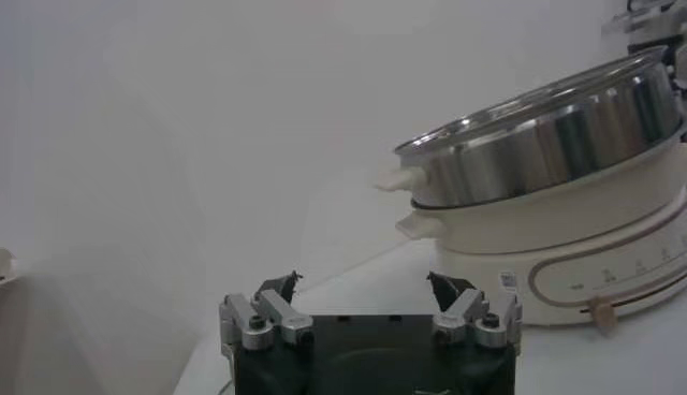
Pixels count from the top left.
By my estimate, the spot at (186, 206) is sixty-four centimetres from the camera.
The distance from the spot at (186, 206) to the spot at (191, 225) is four centimetres.
As for the spot at (385, 32) and the spot at (94, 232), the farther away is the spot at (385, 32).
The camera's distance to the spot at (195, 103) comes out to sixty-three centimetres.
The distance between the lens and the spot at (83, 52) is fifty-eight centimetres.
The depth of the spot at (191, 225) is sixty-five centimetres.
The camera sees the spot at (237, 148) at a depth of sixty-six centimetres.
